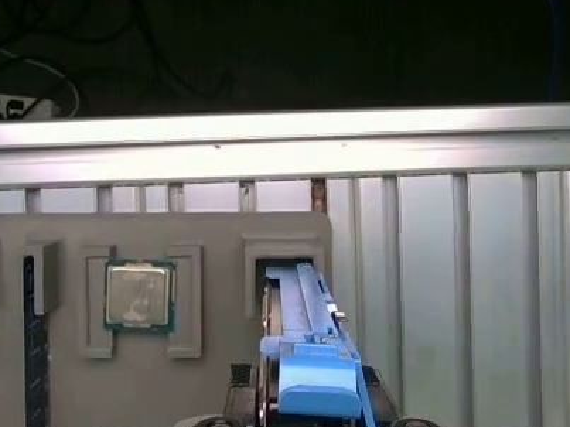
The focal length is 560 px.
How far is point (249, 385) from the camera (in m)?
0.14
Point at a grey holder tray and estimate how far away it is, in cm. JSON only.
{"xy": [147, 389], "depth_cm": 30.6}
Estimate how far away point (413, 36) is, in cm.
114.1
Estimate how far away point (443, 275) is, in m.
0.32
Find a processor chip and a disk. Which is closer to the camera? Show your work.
Processor chip: at (140, 297), depth ≈ 29.3 cm
Disk: at (299, 308), depth ≈ 19.5 cm
Compare the depths: 19.5 < 29.3
Closer: disk
